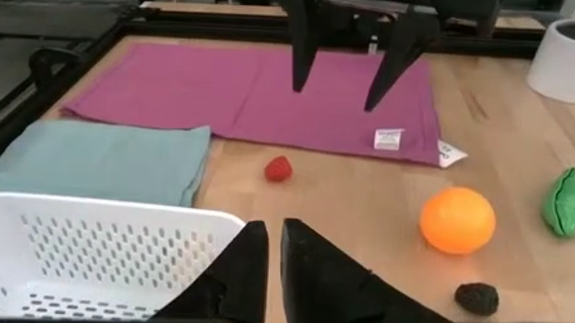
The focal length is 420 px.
Toward which side of the photo does the red berry have to be moved to sit in line with the gripper? left
Is the green pod within 80cm of the gripper fingertips along a straight line? yes
Would a 10cm advance of the gripper push its fingertips past the spot where they're even with the red berry? no
